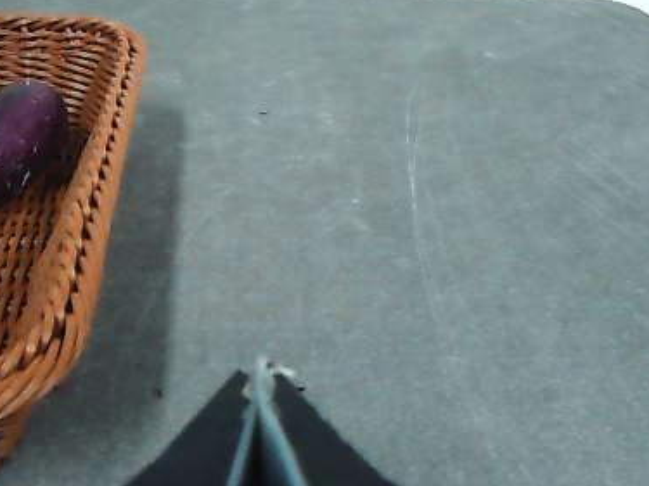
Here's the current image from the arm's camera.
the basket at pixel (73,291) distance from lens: 23.4 cm
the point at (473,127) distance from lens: 50.3 cm
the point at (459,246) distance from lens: 39.0 cm
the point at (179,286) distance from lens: 34.0 cm
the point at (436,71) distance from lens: 57.5 cm
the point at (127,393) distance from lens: 28.6 cm
